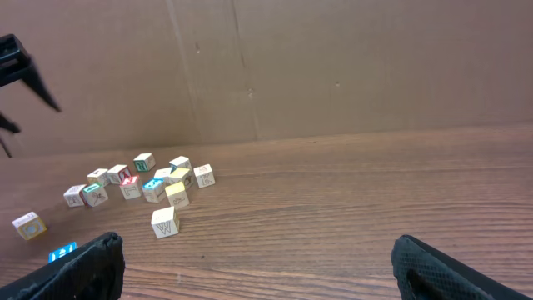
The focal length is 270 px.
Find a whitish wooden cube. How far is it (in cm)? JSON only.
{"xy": [165, 222], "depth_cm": 38.0}
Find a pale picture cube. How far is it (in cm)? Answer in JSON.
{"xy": [28, 224], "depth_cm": 43.3}
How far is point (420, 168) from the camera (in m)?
0.445
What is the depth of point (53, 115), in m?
0.764
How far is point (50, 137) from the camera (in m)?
0.808
